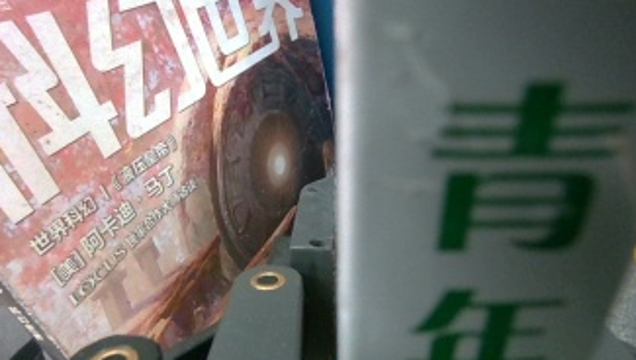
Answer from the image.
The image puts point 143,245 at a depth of 13.8 centimetres.
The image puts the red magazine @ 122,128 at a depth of 13.2 centimetres.
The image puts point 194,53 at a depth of 15.9 centimetres.
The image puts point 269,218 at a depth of 20.3 centimetres.
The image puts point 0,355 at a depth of 20.2 centimetres.
